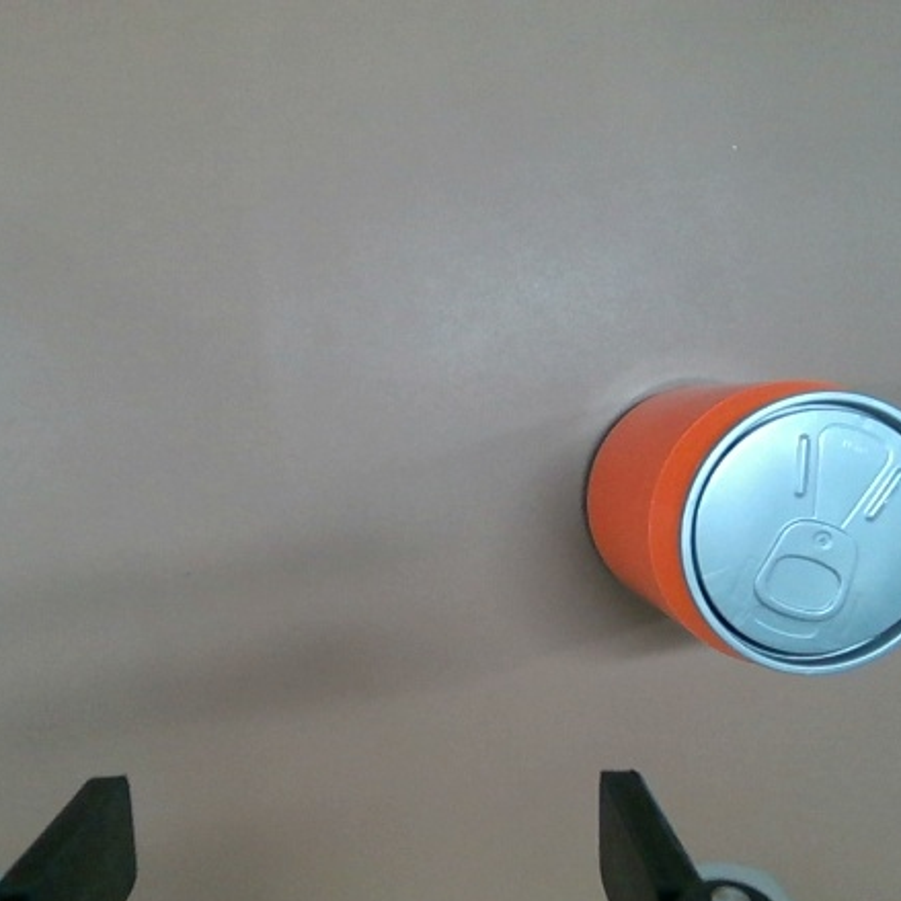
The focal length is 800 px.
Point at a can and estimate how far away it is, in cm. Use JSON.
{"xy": [780, 514], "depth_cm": 45.1}
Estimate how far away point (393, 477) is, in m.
0.649
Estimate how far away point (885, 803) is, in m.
0.688
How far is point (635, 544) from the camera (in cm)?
52.5
